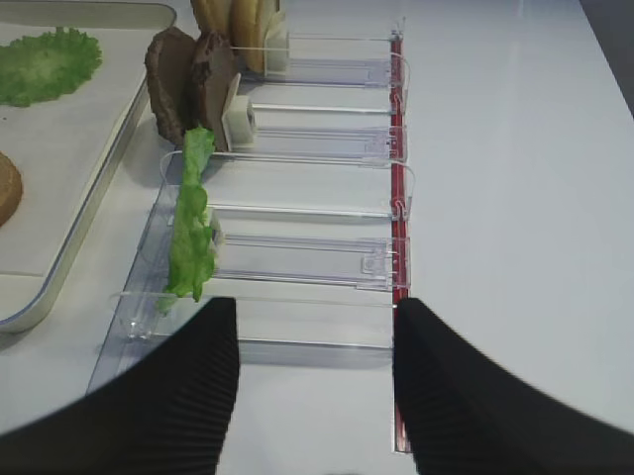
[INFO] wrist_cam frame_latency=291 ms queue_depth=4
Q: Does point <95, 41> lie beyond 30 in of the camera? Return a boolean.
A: false
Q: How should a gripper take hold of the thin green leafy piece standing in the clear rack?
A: Grip it lightly by its sides and lift it straight up so it doesn't tear or catch on the rack.
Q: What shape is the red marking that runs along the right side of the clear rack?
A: It is a long, thin, straight strip.
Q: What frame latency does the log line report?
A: The log line reports a frame latency of 291 ms.
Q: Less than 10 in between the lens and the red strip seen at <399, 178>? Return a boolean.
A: false
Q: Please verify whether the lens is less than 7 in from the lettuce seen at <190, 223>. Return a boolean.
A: false
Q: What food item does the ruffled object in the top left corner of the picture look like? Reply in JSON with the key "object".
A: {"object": "lettuce"}
